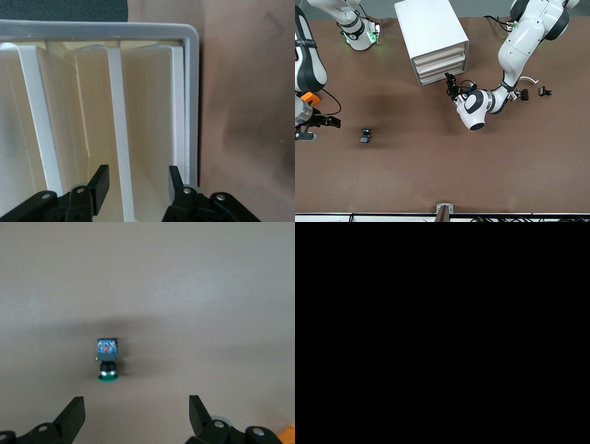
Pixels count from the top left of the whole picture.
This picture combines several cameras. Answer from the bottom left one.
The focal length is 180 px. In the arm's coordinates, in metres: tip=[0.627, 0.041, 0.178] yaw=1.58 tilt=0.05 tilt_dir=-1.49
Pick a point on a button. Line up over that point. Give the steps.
Button: pixel (107, 358)
Where the gripper would land: (147, 353)
Offset right in the picture ≈ -0.069 m
Offset up in the picture ≈ -0.001 m
Picture right, in the arm's axes = (cos(yaw), sin(yaw)) = (cos(1.58), sin(1.58)) = (-0.009, 1.000)
Picture up, in the arm's axes = (-sin(yaw), cos(yaw)) = (-1.000, -0.009)
Move = offset right × picture right + offset up × picture up = -0.069 × (-0.009, 1.000) + (-0.001) × (-1.000, -0.009) = (0.002, -0.069) m
Target = tip + move = (0.627, 0.041) + (0.002, -0.069) = (0.629, -0.028) m
Distance to move = √(0.002² + (-0.069)²) = 0.069 m
Lined up already (within 0.02 m)? 0.069 ≥ 0.02, so no
